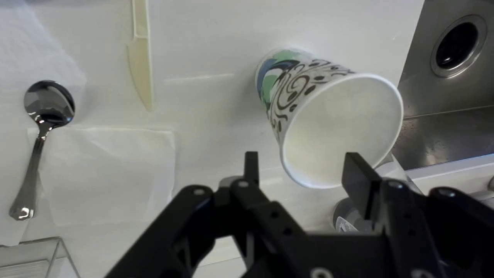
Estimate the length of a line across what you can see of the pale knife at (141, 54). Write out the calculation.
Real size ≈ 1.8 cm
Opposite edges: (127, 56), (150, 54)
Size in pixels = √((150 - 127)² + (56 - 54)²) = 23 px
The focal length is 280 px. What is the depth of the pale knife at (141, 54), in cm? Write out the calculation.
Depth = focal length · real size / size in pixels = 280 · 1.8 / 23 = 21.9 cm
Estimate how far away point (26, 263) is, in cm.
33.0
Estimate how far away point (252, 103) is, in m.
0.288
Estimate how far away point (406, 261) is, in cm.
7.2
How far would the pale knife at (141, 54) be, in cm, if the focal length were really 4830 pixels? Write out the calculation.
Depth = focal length · real size / size in pixels = 4830 · 1.8 / 23 = 378.0 cm
